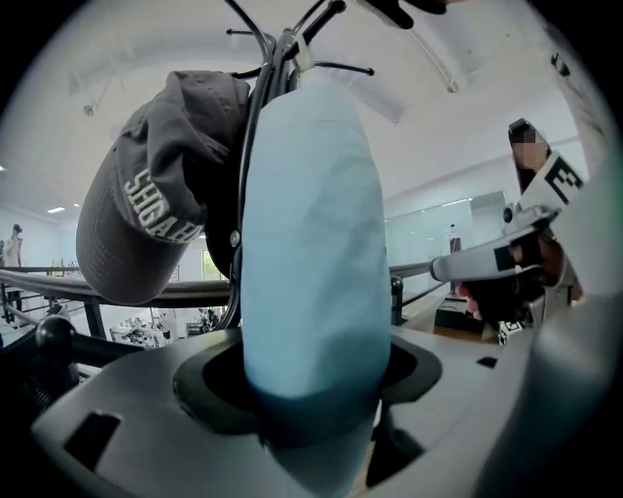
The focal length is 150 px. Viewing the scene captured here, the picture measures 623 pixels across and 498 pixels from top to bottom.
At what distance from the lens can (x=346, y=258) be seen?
0.07m

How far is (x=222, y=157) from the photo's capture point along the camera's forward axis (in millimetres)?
97

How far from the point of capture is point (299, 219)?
65 mm

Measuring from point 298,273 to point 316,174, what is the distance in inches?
1.91

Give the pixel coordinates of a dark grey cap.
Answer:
(146, 225)

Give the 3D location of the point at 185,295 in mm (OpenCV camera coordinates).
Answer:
(-350, 127, 326)

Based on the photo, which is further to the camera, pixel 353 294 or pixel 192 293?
pixel 192 293

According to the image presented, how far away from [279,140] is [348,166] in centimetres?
4.2

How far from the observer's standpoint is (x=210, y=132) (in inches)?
3.36

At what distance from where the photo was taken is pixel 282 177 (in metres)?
0.07

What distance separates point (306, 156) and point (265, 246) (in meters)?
0.05

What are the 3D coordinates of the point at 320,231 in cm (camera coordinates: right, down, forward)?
(0.4, -0.8, 6.5)

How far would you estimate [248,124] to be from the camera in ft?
0.34

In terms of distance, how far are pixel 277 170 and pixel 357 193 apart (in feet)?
0.14

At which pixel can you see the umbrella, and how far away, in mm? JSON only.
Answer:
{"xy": [312, 243], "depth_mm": 64}

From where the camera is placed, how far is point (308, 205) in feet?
0.21

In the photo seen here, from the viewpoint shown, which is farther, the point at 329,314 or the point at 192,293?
the point at 192,293

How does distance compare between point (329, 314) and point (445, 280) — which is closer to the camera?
point (329, 314)

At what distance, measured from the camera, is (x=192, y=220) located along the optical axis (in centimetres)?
7.9
